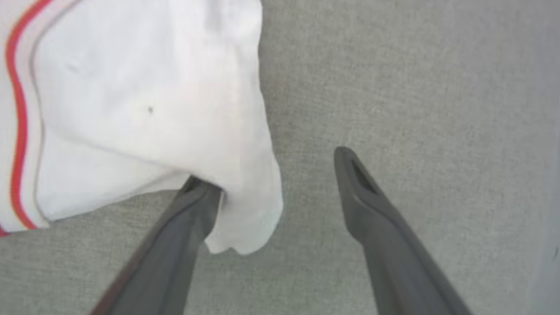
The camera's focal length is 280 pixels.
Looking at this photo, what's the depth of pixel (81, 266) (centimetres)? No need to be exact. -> Approximately 12 centimetres.
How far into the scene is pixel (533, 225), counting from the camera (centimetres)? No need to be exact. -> Approximately 20 centimetres.
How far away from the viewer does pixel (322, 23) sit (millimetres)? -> Approximately 143 millimetres.
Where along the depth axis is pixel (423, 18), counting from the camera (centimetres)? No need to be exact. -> Approximately 16 centimetres.
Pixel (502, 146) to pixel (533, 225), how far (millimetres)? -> Approximately 68 millimetres.
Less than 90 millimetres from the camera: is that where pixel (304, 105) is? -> No.
